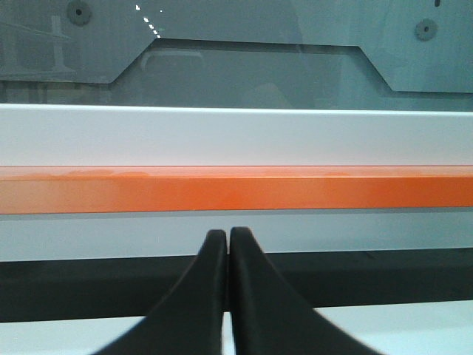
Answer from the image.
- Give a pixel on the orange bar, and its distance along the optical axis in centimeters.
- column 236, row 188, 21.3 cm
